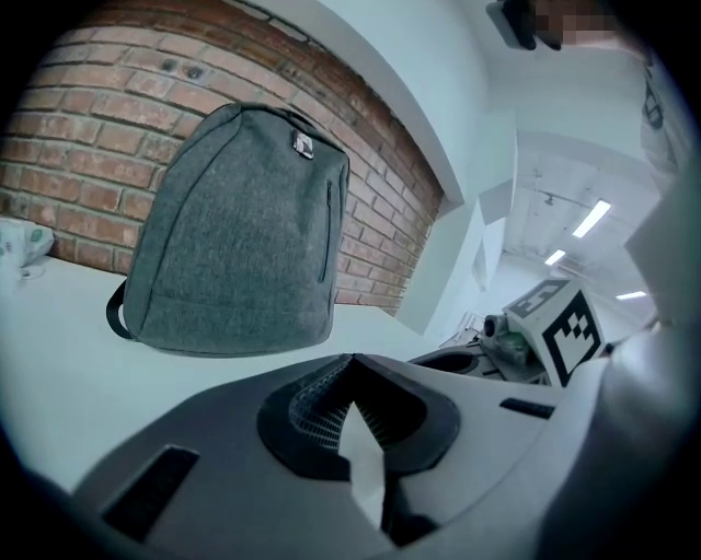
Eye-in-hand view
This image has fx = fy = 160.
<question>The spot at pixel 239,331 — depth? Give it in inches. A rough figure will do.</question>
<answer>Estimated at 6in.</answer>
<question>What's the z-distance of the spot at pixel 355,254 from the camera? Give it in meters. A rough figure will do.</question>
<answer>It's 0.56m away.</answer>
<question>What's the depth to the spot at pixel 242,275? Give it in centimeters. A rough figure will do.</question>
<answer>Somewhere near 15cm.</answer>
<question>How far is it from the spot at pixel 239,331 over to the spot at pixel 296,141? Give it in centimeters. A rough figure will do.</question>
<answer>It comes to 31cm.</answer>
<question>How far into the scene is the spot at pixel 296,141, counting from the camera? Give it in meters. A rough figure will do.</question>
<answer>Its depth is about 0.23m.</answer>
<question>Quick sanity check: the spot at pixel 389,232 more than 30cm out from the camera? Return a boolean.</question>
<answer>true</answer>
